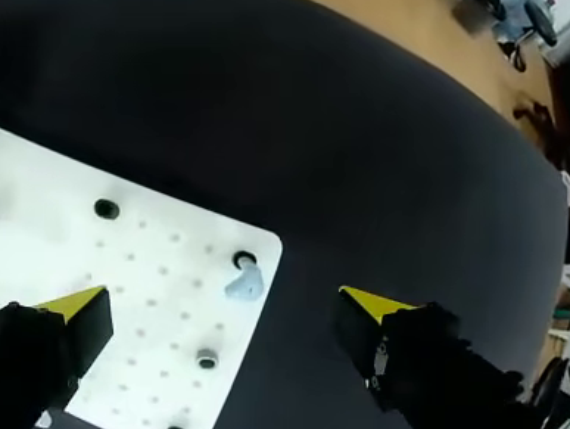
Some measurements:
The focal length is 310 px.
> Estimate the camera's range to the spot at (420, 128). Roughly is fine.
22 centimeters
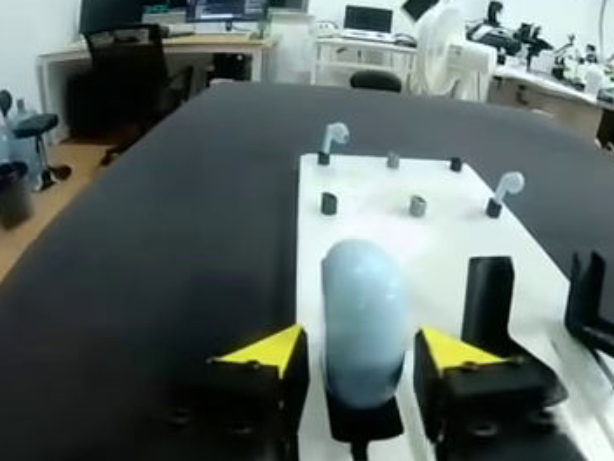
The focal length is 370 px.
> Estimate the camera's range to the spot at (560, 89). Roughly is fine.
118 centimeters
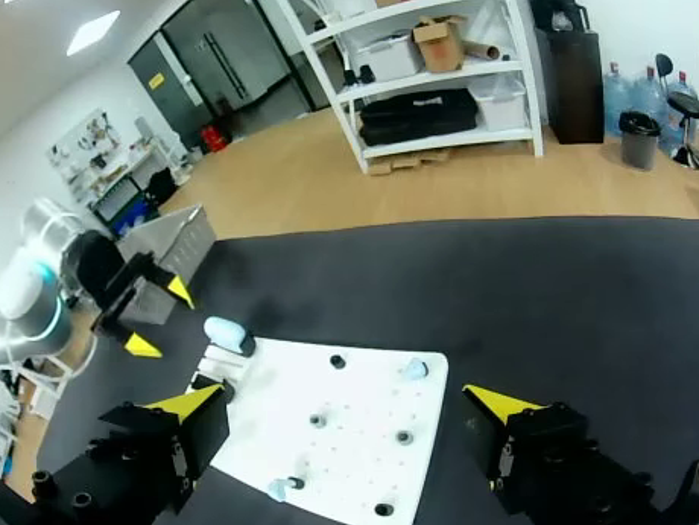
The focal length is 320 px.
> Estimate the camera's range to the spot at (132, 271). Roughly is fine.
35 centimeters
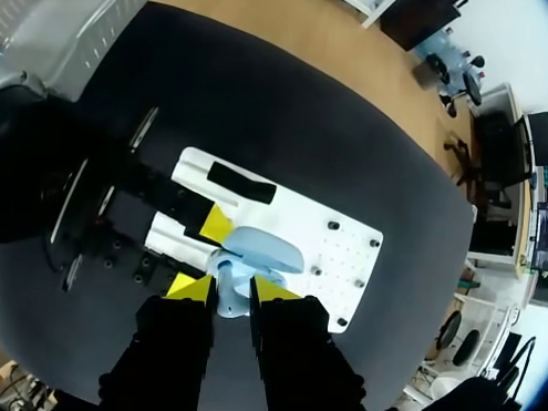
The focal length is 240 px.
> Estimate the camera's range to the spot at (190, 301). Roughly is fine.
8 centimeters
